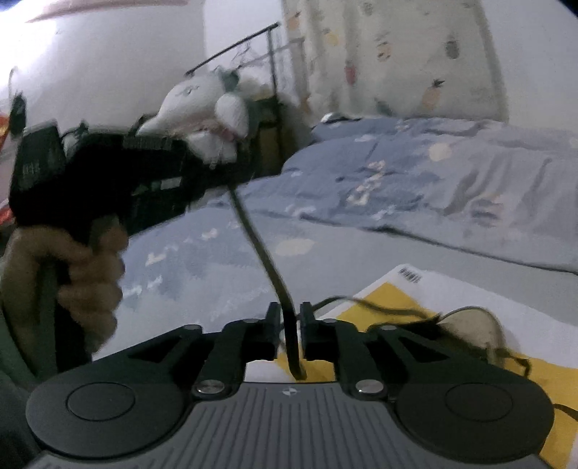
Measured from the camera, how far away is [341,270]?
1.472 feet

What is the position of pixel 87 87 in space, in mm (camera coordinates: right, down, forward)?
(-1465, -1149, 1300)

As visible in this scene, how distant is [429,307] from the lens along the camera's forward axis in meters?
0.31

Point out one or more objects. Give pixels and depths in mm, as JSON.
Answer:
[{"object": "white soft toy", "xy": [202, 97], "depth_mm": 1208}, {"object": "blue-grey printed bed cover", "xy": [224, 252], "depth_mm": 571}, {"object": "pale worn shoe", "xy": [477, 329], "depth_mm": 214}]

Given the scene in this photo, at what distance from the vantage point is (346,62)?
117.8cm

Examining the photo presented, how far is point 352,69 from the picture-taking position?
1174mm

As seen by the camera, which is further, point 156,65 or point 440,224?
point 156,65

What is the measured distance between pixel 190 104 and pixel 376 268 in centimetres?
128.6

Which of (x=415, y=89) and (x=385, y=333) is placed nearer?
(x=385, y=333)

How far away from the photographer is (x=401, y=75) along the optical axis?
40.14 inches

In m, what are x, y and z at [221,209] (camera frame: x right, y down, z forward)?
(-0.233, -0.121, 0.908)

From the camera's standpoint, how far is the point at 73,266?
125 millimetres

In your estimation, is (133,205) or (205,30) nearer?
(133,205)

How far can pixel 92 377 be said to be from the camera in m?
0.05

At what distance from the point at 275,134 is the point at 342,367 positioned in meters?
1.58

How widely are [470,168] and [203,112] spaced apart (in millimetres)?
1223

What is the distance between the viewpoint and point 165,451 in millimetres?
33

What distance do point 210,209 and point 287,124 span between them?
90.0 cm
